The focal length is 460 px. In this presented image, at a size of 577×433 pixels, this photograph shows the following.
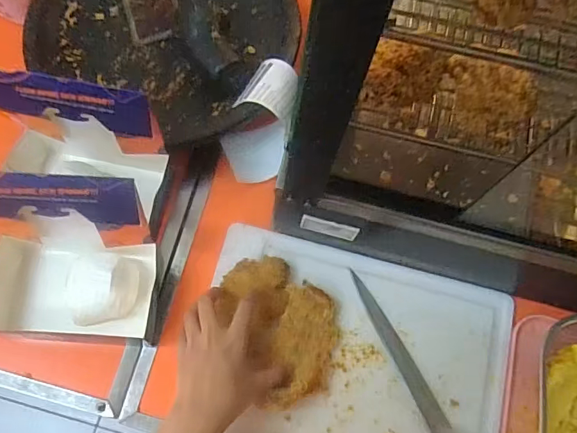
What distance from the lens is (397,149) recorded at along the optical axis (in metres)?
0.489

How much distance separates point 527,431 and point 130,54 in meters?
0.676

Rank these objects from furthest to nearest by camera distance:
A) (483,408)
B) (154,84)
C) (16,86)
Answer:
(154,84) > (483,408) > (16,86)

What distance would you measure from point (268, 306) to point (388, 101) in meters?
0.240

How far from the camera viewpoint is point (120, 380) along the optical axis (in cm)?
48.3

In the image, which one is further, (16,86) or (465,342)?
(465,342)

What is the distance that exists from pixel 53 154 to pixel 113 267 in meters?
0.215

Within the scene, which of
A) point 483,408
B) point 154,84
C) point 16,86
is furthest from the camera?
point 154,84

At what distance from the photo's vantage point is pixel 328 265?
1.820 ft

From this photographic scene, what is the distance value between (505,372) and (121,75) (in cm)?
60.4

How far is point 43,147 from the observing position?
0.590 meters

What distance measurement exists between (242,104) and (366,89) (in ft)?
0.627

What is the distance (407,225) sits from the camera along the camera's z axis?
498 mm

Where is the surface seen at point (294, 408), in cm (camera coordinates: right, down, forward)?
(0.6, 21.2, 48.3)

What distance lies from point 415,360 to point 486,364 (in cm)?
8.2

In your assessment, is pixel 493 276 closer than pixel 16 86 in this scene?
No

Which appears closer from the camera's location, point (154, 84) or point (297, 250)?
point (297, 250)

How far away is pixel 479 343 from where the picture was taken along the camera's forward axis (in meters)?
0.539

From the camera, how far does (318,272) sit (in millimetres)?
550

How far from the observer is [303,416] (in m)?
0.479

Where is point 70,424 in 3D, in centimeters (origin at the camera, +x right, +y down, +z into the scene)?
(-67.1, 64.1, 126.5)

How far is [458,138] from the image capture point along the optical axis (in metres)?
0.503

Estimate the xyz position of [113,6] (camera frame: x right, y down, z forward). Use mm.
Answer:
(-247, -289, 658)
